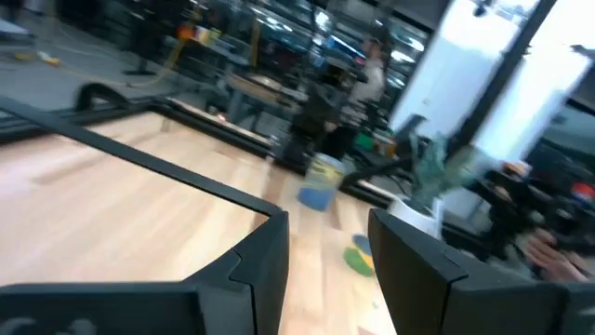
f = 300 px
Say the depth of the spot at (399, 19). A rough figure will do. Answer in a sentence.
The camera is separated from the spot at (399, 19) by 461 centimetres.
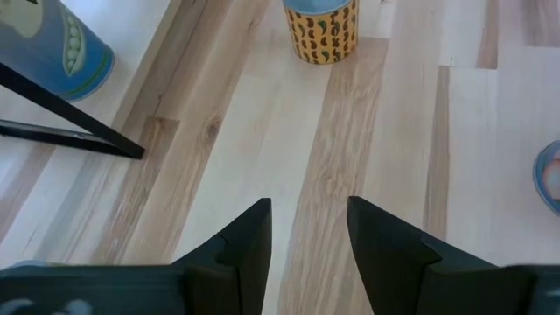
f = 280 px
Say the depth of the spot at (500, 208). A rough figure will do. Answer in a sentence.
The camera is separated from the spot at (500, 208) by 19 centimetres.
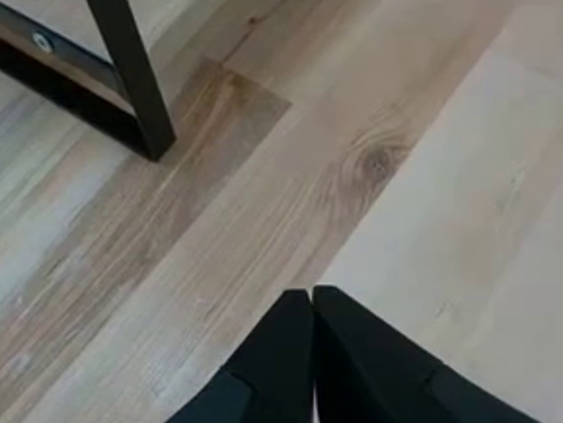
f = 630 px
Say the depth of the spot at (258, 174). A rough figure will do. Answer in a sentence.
The camera is separated from the spot at (258, 174) by 21 centimetres.
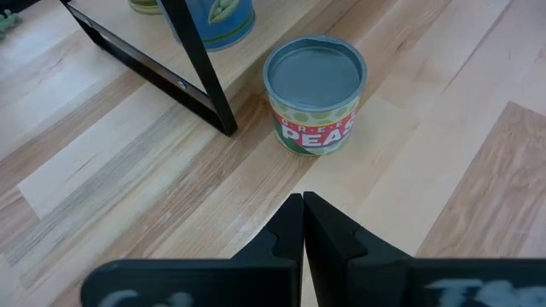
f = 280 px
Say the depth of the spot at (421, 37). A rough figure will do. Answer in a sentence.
The camera is separated from the spot at (421, 37) by 25 centimetres.
